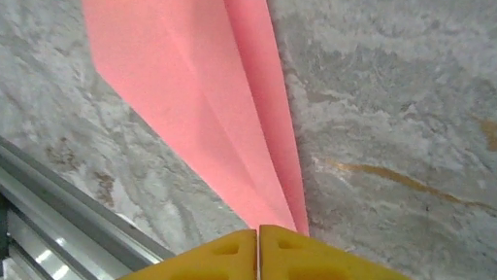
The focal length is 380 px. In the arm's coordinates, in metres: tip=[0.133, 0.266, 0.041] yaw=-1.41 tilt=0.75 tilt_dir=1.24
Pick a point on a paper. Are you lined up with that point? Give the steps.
Paper: at (163, 33)
Spot straight below the gripper: (318, 209)
Offset right in the image: about -0.066 m
Offset up in the image: about 0.056 m
Image right, in the arm's axes = (cos(yaw), sin(yaw)) = (cos(-1.41), sin(-1.41)) = (0.160, -0.987)
Image up, in the arm's axes = (-sin(yaw), cos(yaw)) = (0.987, 0.160)
Move = offset right * image right + offset up * image up = -0.066 * (0.160, -0.987) + 0.056 * (0.987, 0.160) = (0.045, 0.074) m
Goal = tip + move = (0.133, 0.266) + (0.045, 0.074) = (0.178, 0.340) m
Length of the move = sqrt(0.045^2 + 0.074^2) = 0.087 m
Lined up (within 0.02 m)? 0.087 >= 0.02, so no
